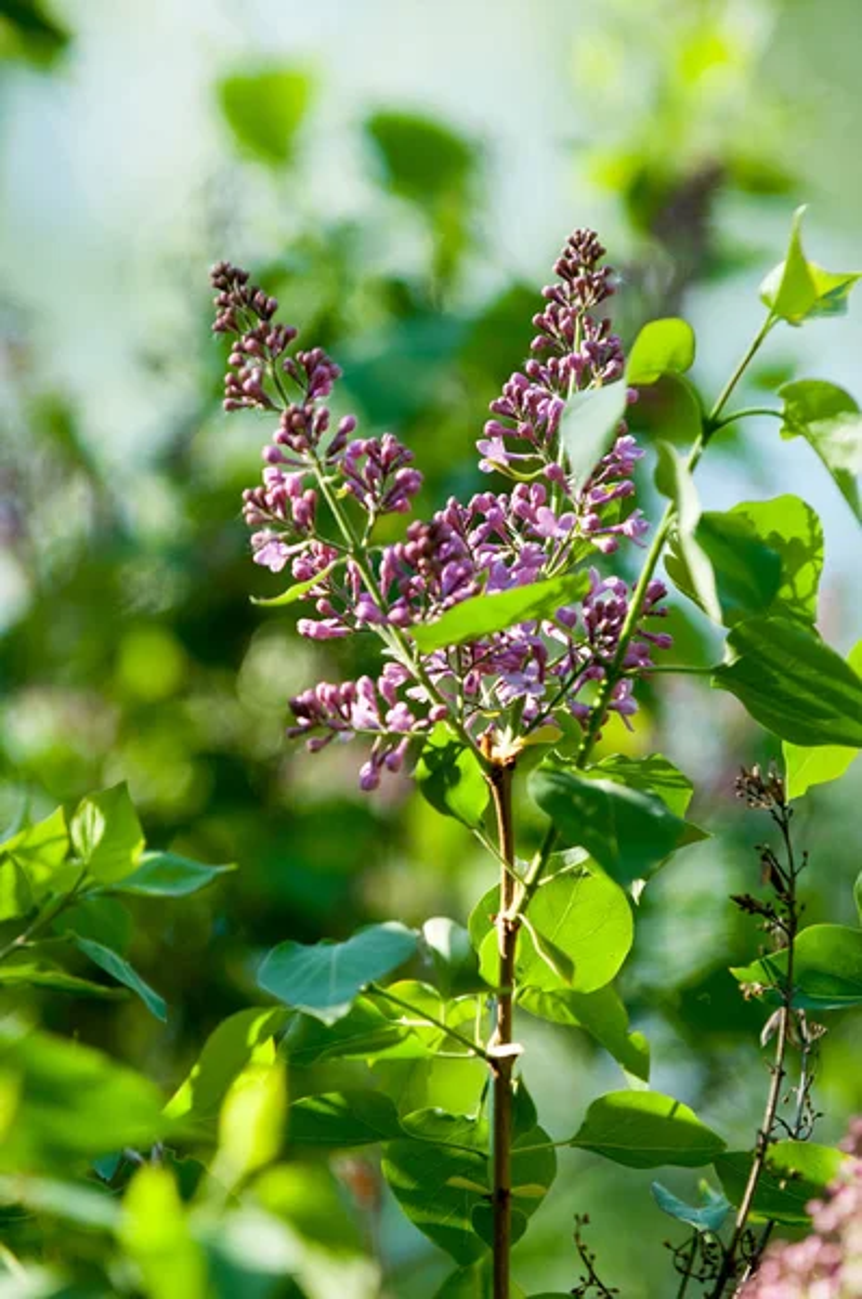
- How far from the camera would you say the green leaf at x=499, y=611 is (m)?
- approximately 0.55 m
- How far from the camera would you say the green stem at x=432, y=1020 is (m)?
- approximately 0.59 m
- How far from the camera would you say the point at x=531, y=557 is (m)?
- approximately 0.61 m
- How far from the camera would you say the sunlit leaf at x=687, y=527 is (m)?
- approximately 0.54 m
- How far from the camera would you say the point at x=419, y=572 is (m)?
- approximately 0.60 m
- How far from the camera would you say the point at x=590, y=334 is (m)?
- approximately 0.66 m
